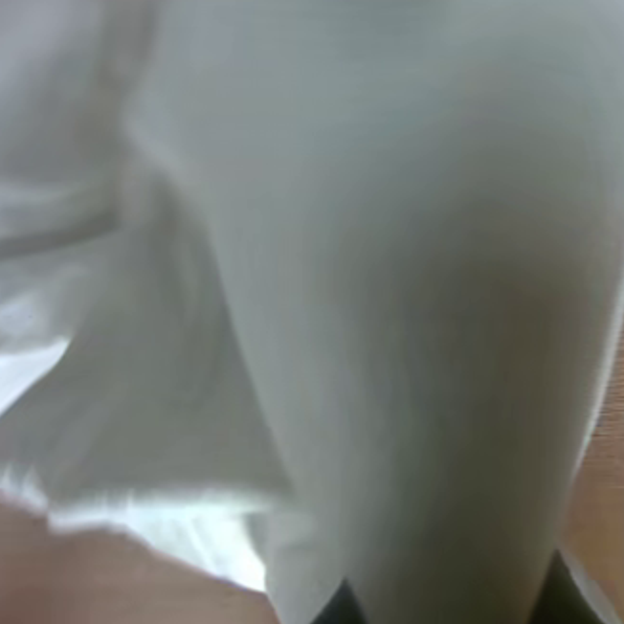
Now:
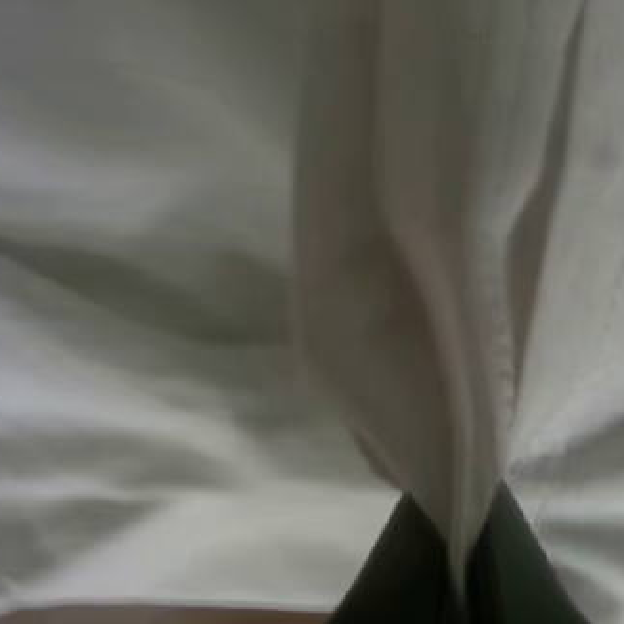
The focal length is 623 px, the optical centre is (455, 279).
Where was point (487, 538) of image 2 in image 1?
on the gripper
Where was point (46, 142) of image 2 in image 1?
out of view
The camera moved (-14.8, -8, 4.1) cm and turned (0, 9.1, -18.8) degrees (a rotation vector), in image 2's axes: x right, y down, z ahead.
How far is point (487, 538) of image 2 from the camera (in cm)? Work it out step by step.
Same point in image 1: it moves with the camera, so can't triangulate
Estimated depth ≈ 7.1 cm
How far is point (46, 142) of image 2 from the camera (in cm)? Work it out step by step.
Same point in image 1: out of view, so can't triangulate
Estimated depth ≈ 12.5 cm
